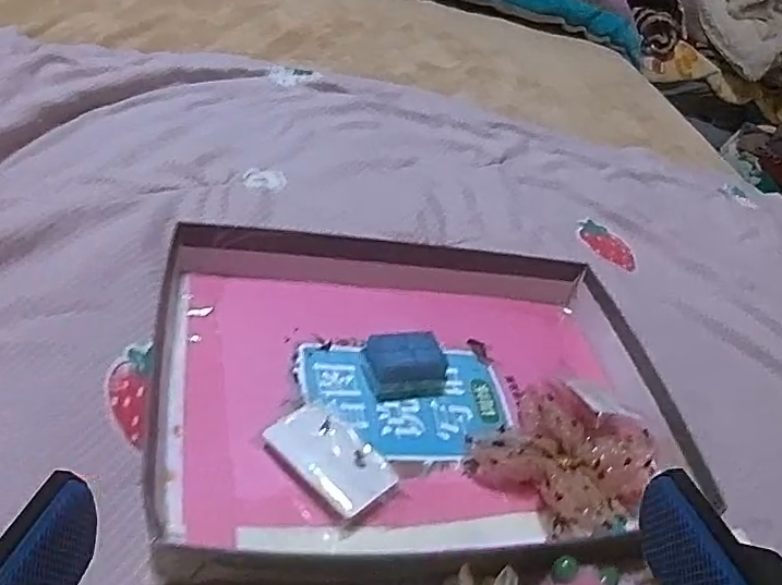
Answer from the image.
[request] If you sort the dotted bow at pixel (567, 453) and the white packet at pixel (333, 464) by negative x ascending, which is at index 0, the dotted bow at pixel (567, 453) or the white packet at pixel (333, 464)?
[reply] the dotted bow
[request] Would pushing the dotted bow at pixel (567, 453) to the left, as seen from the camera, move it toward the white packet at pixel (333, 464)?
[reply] yes
